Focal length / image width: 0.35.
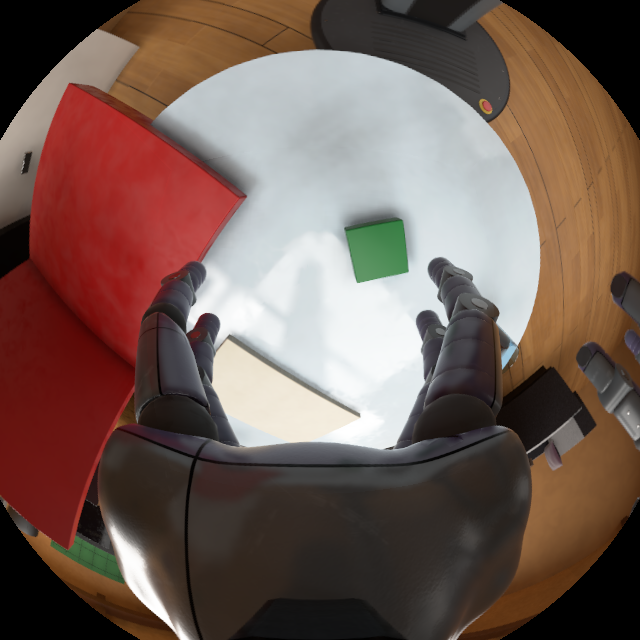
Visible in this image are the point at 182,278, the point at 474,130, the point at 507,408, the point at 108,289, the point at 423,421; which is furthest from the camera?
the point at 507,408

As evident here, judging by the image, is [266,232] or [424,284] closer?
[266,232]

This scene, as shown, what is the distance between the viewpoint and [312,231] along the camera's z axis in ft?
0.84

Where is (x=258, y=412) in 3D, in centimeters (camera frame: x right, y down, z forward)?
(-13.7, 20.7, 45.2)

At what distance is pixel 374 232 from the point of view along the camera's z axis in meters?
0.24

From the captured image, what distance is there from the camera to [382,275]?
0.873ft

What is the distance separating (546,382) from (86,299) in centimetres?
256.8

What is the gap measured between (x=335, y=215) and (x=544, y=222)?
4.119 feet

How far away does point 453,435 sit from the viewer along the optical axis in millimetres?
35

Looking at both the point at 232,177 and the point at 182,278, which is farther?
the point at 232,177

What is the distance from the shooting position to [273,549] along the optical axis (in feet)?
0.05

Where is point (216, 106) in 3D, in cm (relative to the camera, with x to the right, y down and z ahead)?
(-12.4, -25.7, 15.5)

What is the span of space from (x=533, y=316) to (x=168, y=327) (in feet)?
5.54

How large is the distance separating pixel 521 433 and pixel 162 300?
7.053 feet

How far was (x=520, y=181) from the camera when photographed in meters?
0.19

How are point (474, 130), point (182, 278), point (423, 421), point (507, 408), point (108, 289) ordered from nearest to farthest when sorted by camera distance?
point (423, 421) < point (182, 278) < point (474, 130) < point (108, 289) < point (507, 408)

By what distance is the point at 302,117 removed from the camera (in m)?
0.17

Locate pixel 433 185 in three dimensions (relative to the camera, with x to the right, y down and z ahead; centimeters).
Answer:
(14.3, -16.9, 21.7)

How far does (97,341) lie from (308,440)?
57.9 centimetres

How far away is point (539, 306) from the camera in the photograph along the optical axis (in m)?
0.91

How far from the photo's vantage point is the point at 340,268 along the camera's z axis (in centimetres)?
28.4

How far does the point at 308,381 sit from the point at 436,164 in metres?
0.41
